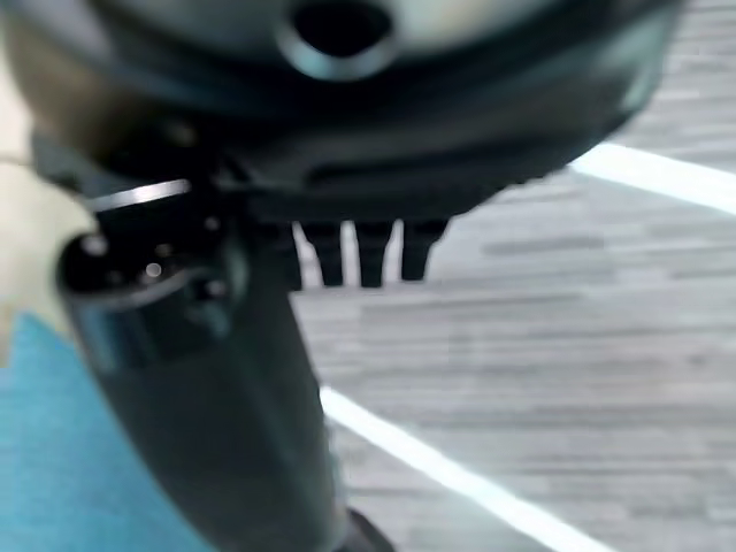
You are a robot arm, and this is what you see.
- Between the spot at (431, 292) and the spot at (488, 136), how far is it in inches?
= 26.5
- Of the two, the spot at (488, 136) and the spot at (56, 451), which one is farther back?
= spot at (56, 451)
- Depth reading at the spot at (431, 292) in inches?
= 28.2
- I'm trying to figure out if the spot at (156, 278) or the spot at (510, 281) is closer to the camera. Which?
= spot at (156, 278)
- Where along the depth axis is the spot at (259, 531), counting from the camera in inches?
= 4.0
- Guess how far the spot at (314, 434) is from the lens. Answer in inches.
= 4.0
